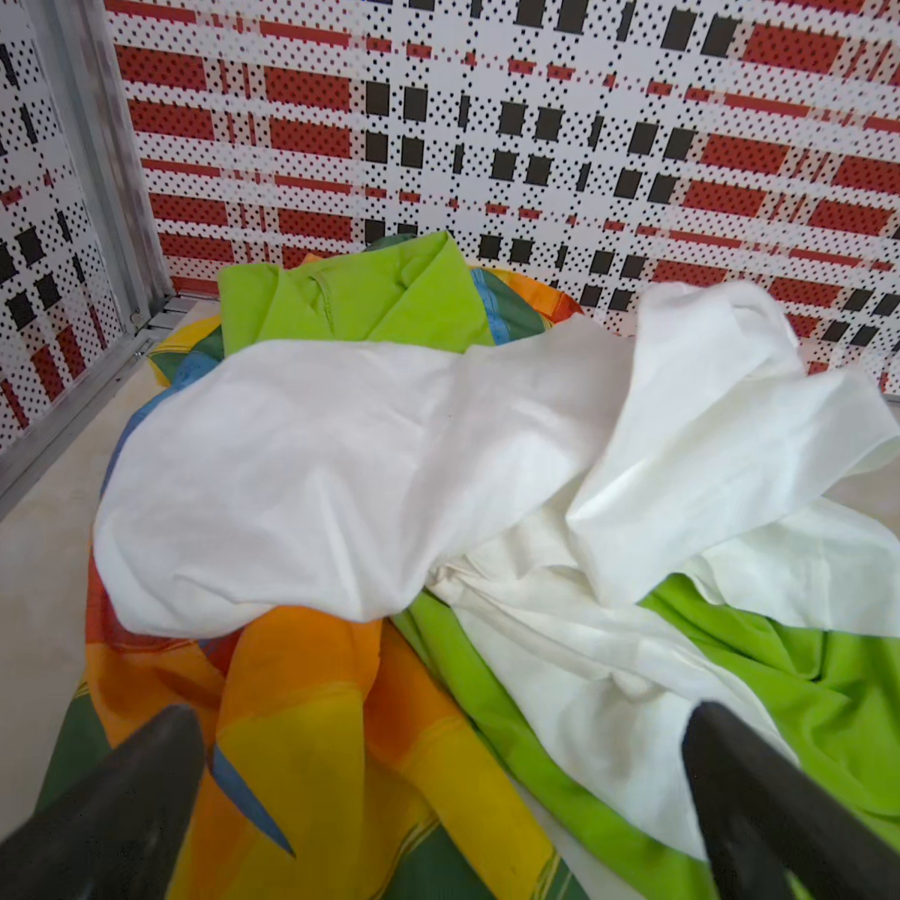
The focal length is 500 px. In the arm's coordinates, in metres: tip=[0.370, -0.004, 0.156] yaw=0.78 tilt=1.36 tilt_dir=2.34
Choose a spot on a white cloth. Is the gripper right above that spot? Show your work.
White cloth: pixel (559, 466)
Spot straight below the gripper: (412, 875)
Error right in the picture ~ 0.056 m
Error up in the picture ~ 0.119 m
Picture right, in the arm's axes = (cos(yaw), sin(yaw)) = (cos(0.78), sin(0.78)) = (0.711, 0.703)
Picture up, in the arm's axes = (-sin(yaw), cos(yaw)) = (-0.703, 0.711)
Move = error right * picture right + error up * picture up = 0.056 * (0.711, 0.703) + 0.119 * (-0.703, 0.711) = (-0.044, 0.124) m
Goal = tip + move = (0.370, -0.004) + (-0.044, 0.124) = (0.326, 0.120) m
Length of the move = sqrt((-0.044)**2 + 0.124**2) = 0.132 m
Lined up (within 0.02 m)? 0.132 >= 0.02, so no
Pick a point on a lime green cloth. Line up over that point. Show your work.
Lime green cloth: pixel (398, 295)
Spot straight below the gripper: (412, 875)
Error right in the picture ~ -0.022 m
Error up in the picture ~ 0.315 m
Picture right, in the arm's axes = (cos(yaw), sin(yaw)) = (cos(0.78), sin(0.78)) = (0.711, 0.703)
Picture up, in the arm's axes = (-sin(yaw), cos(yaw)) = (-0.703, 0.711)
Move = error right * picture right + error up * picture up = -0.022 * (0.711, 0.703) + 0.315 * (-0.703, 0.711) = (-0.237, 0.208) m
Goal = tip + move = (0.370, -0.004) + (-0.237, 0.208) = (0.133, 0.204) m
Length of the move = sqrt((-0.237)**2 + 0.208**2) = 0.315 m
Lined up already (within 0.02 m)? 0.315 >= 0.02, so no
